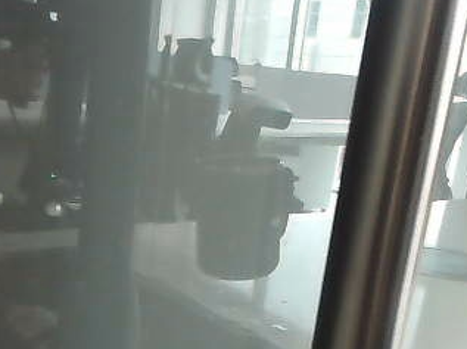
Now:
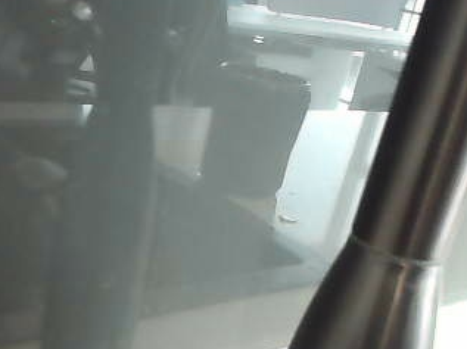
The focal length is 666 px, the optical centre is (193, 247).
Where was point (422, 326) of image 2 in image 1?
out of view
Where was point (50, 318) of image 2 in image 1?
out of view
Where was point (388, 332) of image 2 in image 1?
out of view
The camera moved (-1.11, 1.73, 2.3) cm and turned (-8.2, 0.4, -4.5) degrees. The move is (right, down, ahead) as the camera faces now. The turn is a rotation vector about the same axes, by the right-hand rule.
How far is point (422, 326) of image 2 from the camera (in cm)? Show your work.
In image 1: out of view, so can't triangulate
Estimated depth ≈ 16.8 cm
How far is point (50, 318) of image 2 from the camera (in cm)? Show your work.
In image 1: out of view, so can't triangulate
Estimated depth ≈ 20.4 cm
